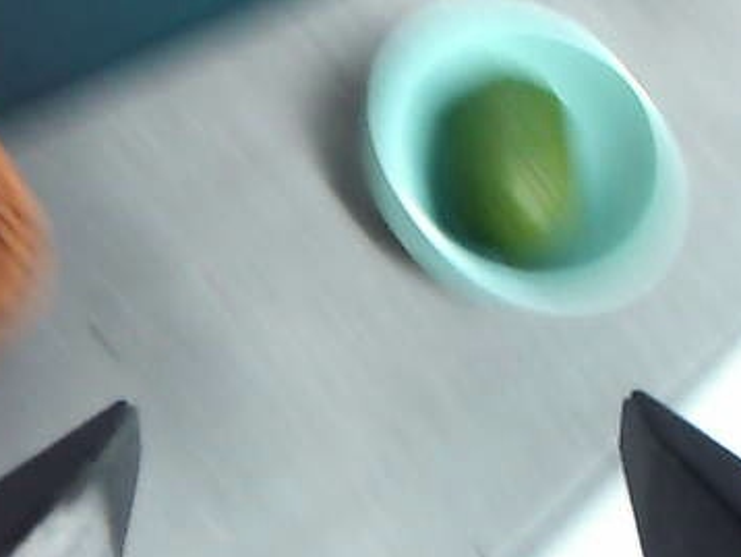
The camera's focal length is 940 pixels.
Moving the avocado near (x=512, y=168) away from the photo's centre by pushing: which side is the pusher on, left or right?
left
When laying out callouts, which side of the avocado near (x=512, y=168), left or right, is farther from the gripper?
right
